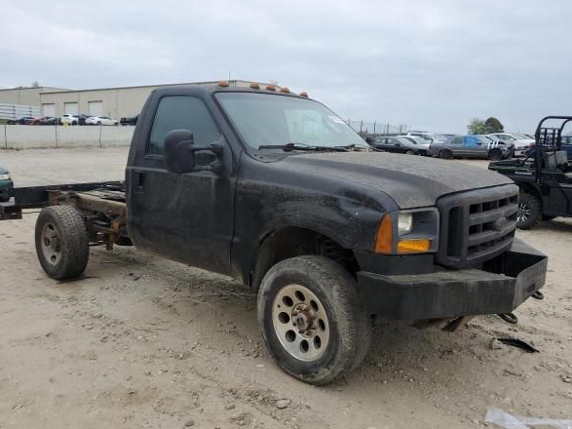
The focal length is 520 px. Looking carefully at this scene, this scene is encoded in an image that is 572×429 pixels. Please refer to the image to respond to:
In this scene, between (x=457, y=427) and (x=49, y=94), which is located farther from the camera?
(x=49, y=94)

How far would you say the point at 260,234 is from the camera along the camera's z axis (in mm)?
3713

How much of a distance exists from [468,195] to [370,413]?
1487 millimetres

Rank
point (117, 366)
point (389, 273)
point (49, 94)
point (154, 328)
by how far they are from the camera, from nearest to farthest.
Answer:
point (389, 273) < point (117, 366) < point (154, 328) < point (49, 94)

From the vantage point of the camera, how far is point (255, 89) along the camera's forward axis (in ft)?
15.3

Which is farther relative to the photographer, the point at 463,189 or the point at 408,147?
the point at 408,147

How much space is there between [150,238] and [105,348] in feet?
3.47

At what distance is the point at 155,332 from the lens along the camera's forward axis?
437 cm

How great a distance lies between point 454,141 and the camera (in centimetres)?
2939

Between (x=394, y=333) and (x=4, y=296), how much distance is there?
376 cm

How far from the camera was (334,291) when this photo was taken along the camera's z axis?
3.26 m

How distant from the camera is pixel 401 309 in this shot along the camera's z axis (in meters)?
3.03

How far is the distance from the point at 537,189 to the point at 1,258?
8885 mm

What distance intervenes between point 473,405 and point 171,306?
282cm

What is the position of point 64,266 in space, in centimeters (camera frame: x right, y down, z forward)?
(-233, 55, 551)

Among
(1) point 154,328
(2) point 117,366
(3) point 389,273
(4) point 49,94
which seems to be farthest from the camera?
(4) point 49,94

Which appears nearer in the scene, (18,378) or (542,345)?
(18,378)

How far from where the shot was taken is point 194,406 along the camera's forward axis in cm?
326

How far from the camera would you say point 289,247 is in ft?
12.8

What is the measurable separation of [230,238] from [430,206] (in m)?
1.52

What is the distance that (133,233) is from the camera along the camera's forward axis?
4.88m

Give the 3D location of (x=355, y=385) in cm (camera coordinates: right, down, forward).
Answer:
(47, 116, 357)

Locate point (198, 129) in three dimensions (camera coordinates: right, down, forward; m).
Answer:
(-0.72, -0.70, 4.29)
